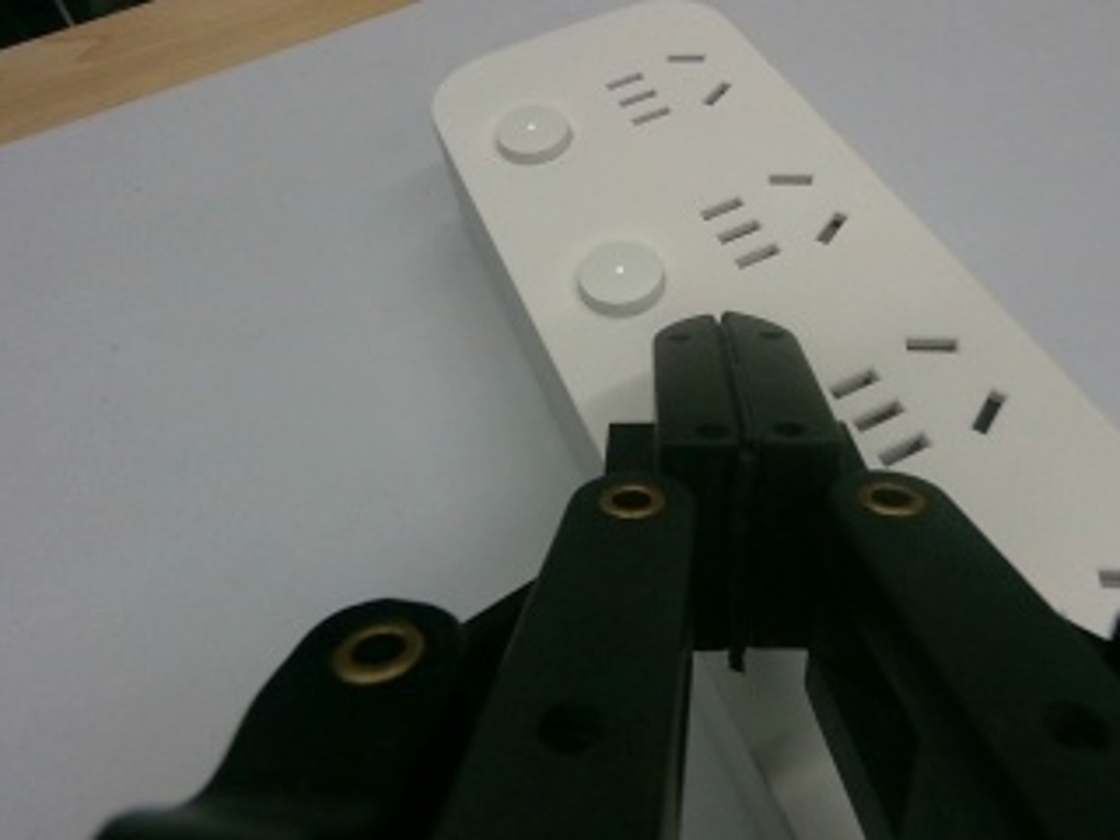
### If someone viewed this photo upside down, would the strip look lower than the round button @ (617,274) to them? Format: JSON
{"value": "no"}

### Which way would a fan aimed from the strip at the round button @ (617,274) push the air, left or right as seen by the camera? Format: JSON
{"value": "left"}

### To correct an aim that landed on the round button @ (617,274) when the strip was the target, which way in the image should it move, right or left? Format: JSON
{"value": "right"}

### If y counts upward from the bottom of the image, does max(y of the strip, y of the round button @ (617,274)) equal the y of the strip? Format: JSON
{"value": "no"}

